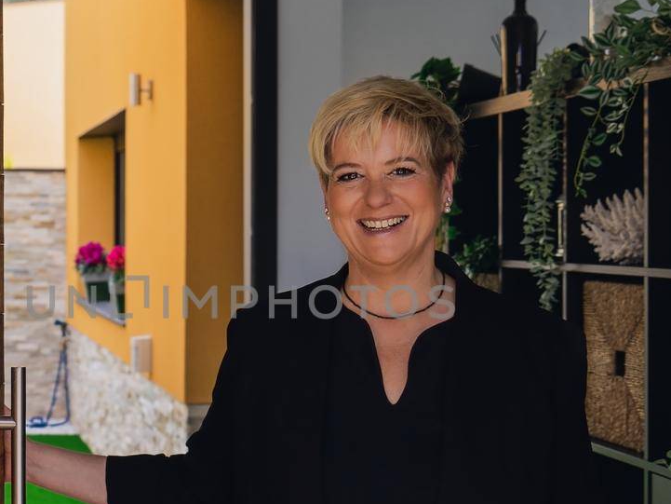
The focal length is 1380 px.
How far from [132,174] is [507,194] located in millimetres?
4527

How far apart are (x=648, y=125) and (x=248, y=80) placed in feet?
7.06

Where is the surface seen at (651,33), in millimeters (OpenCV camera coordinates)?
(662, -459, 2974)

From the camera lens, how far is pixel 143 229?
760 centimetres

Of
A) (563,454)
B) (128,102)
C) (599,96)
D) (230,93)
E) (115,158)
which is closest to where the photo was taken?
(563,454)

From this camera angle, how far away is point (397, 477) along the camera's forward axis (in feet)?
6.05

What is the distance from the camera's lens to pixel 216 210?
6.13 m

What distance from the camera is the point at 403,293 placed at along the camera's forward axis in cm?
199

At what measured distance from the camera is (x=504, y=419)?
6.10 feet

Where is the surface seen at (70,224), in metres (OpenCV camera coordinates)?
(-2.29, -0.24, 11.83)

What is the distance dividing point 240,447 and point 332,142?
17.8 inches

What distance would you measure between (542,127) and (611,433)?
0.77 m

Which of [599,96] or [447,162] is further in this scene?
[599,96]

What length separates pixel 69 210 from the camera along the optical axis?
11915 mm

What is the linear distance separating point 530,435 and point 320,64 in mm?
3130

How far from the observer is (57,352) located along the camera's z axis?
11774 millimetres

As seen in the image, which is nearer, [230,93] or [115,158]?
[230,93]

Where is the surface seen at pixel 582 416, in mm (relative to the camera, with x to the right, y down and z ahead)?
(337, 226, 1916)

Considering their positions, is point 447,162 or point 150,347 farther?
point 150,347

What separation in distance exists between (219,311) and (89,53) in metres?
4.37

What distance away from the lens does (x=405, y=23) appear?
6.61 meters

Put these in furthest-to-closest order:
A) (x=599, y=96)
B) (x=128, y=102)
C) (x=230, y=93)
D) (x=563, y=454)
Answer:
(x=128, y=102)
(x=230, y=93)
(x=599, y=96)
(x=563, y=454)

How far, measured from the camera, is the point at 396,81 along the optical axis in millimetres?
2036
